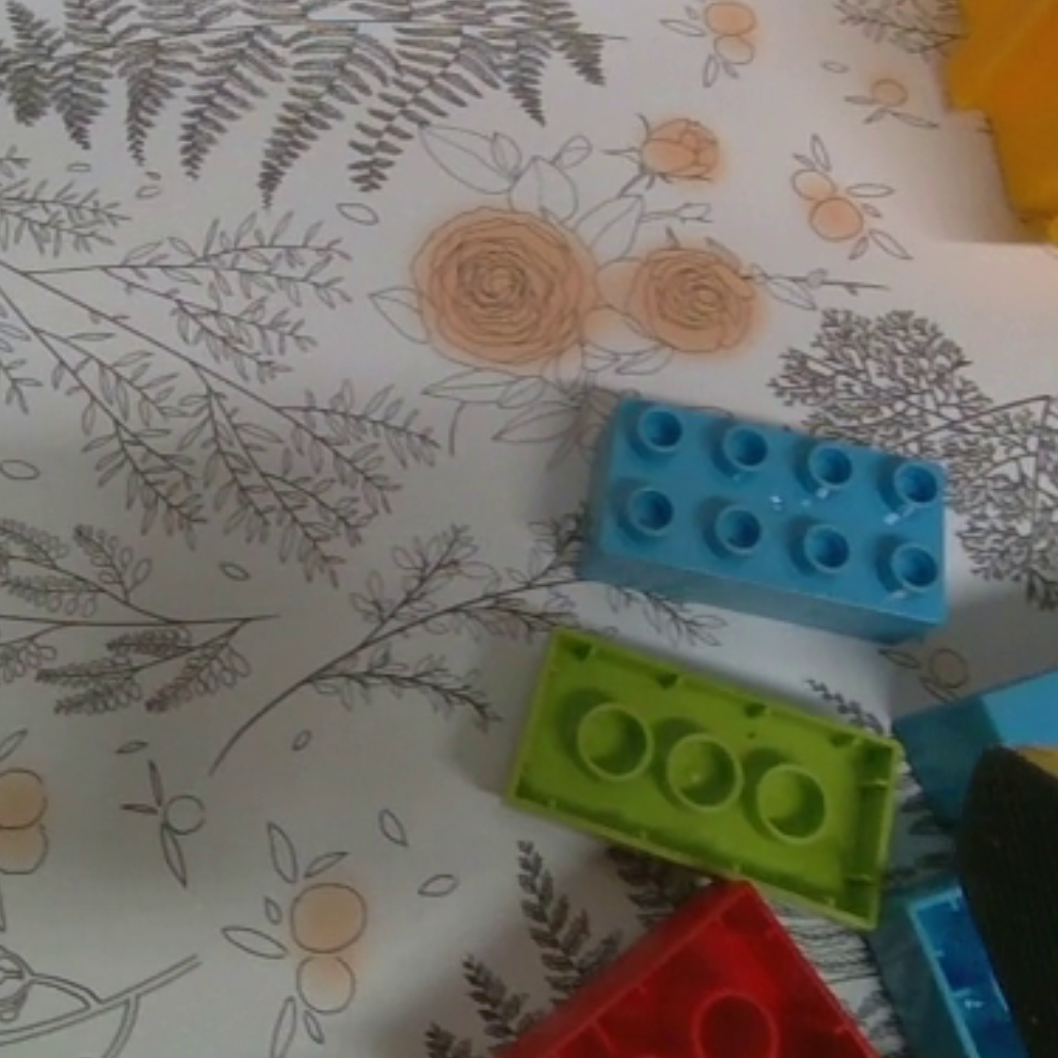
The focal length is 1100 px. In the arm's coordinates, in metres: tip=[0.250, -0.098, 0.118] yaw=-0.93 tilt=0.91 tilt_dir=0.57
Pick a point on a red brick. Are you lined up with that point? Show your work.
Red brick: at (692, 1022)
Where the gripper would land if lowered vertically: (366, 869)
Offset right in the image ≈ 0.048 m
Offset up in the image ≈ -0.023 m
Image right, in the arm's axes = (cos(yaw), sin(yaw)) = (cos(-0.93), sin(-0.93)) = (0.598, -0.802)
Image up, in the arm's axes = (-sin(yaw), cos(yaw)) = (0.802, 0.598)
Move = offset right * image right + offset up * image up = 0.048 * (0.598, -0.802) + (-0.023) * (0.802, 0.598) = (0.010, -0.052) m
Target = tip + move = (0.250, -0.098) + (0.010, -0.052) = (0.260, -0.150) m
Distance to move = sqrt(0.010^2 + (-0.052)^2) = 0.053 m
Lined up (within 0.02 m)? 0.053 >= 0.02, so no
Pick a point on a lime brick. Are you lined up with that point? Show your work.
Lime brick: at (706, 774)
Where the gripper would land if lowered vertically: (366, 869)
Offset right in the image ≈ 0.059 m
Offset up in the image ≈ 0.014 m
Image right, in the arm's axes = (cos(yaw), sin(yaw)) = (cos(-0.93), sin(-0.93)) = (0.598, -0.802)
Image up, in the arm's axes = (-sin(yaw), cos(yaw)) = (0.802, 0.598)
Move = offset right * image right + offset up * image up = 0.059 * (0.598, -0.802) + 0.014 * (0.802, 0.598) = (0.047, -0.039) m
Target = tip + move = (0.250, -0.098) + (0.047, -0.039) = (0.297, -0.137) m
Distance to move = sqrt(0.047^2 + (-0.039)^2) = 0.061 m
Lined up (within 0.02 m)? 0.061 >= 0.02, so no
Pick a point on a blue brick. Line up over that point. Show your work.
Blue brick: at (763, 520)
Where the gripper would land if lowered vertically: (366, 869)
Offset right in the image ≈ 0.069 m
Offset up in the image ≈ 0.056 m
Image right, in the arm's axes = (cos(yaw), sin(yaw)) = (cos(-0.93), sin(-0.93)) = (0.598, -0.802)
Image up, in the arm's axes = (-sin(yaw), cos(yaw)) = (0.802, 0.598)
Move = offset right * image right + offset up * image up = 0.069 * (0.598, -0.802) + 0.056 * (0.802, 0.598) = (0.086, -0.022) m
Target = tip + move = (0.250, -0.098) + (0.086, -0.022) = (0.336, -0.120) m
Distance to move = sqrt(0.086^2 + (-0.022)^2) = 0.089 m
Already lined up (within 0.02 m)? 0.089 >= 0.02, so no
